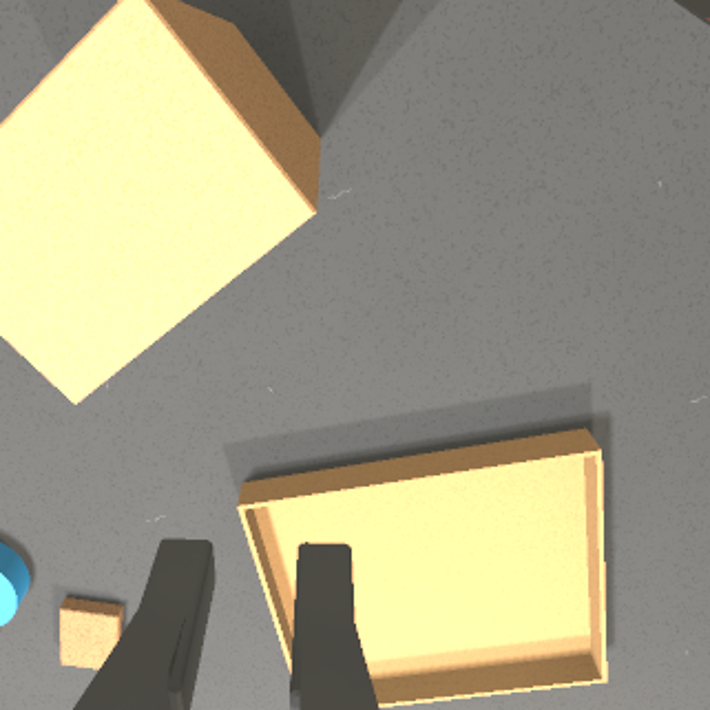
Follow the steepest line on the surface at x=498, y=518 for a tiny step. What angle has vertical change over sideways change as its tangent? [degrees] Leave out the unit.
0
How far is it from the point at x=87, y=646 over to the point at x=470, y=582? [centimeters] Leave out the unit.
26
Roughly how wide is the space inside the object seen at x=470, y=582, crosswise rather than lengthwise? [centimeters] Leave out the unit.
17
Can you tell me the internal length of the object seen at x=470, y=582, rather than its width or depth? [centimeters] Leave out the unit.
19
